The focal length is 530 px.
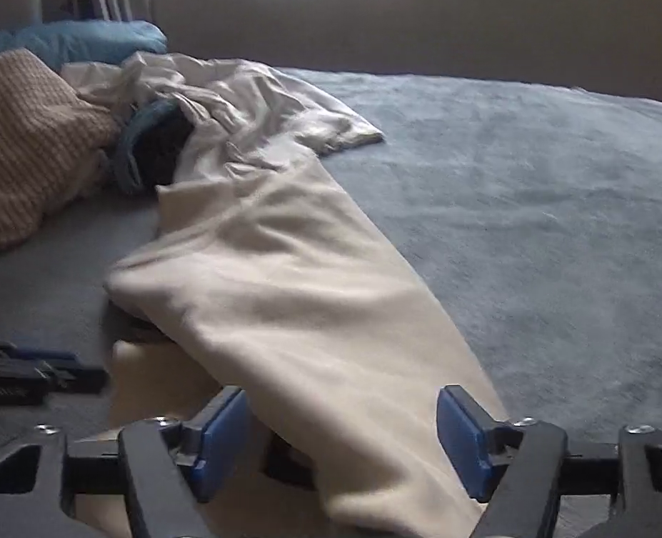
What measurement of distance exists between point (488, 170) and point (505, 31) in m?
1.056

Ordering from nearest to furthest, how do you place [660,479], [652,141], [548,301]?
[660,479]
[548,301]
[652,141]

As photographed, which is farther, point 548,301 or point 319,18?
point 319,18

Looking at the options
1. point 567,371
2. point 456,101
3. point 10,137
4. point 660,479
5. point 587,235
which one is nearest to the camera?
point 660,479

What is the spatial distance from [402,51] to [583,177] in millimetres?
1091

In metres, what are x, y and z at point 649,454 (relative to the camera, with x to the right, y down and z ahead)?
(0.056, 0.033, 0.077)

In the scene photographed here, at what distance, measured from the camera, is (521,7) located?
1.389m

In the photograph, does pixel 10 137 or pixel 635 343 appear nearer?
pixel 635 343

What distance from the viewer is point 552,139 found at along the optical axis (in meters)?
0.717

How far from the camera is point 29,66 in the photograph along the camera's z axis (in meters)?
0.655

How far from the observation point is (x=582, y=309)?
1.419 ft

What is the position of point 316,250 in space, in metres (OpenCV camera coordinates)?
(-0.013, -0.016, 0.453)

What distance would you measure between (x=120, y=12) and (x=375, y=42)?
0.820 meters

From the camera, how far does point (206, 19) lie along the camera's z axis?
1593mm

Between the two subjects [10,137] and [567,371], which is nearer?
[567,371]

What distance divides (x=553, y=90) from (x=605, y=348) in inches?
26.85

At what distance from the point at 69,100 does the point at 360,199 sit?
1.533 feet

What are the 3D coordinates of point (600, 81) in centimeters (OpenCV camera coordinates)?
(84.2, -58.9, 144.0)

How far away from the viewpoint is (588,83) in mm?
1455

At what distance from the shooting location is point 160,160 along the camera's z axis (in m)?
0.641

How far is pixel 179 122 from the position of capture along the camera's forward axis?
26.08 inches

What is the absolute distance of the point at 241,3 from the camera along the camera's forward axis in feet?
5.091

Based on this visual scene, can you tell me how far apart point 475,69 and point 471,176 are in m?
1.074
